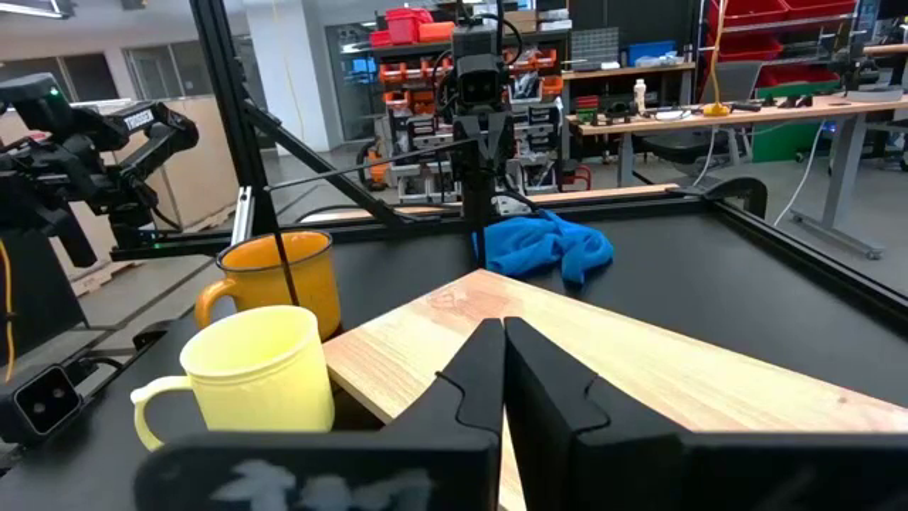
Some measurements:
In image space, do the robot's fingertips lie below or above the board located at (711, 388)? Above.
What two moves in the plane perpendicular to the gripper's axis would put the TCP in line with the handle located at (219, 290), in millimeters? 221 millimetres to the left; 115 millimetres down.
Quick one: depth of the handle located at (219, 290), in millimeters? 406 millimetres.
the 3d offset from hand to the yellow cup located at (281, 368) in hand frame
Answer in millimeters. 115 millimetres to the left; 103 millimetres down; 137 millimetres forward.
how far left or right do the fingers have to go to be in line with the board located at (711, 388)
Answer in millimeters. 141 millimetres to the right.
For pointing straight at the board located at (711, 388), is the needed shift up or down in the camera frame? Down.
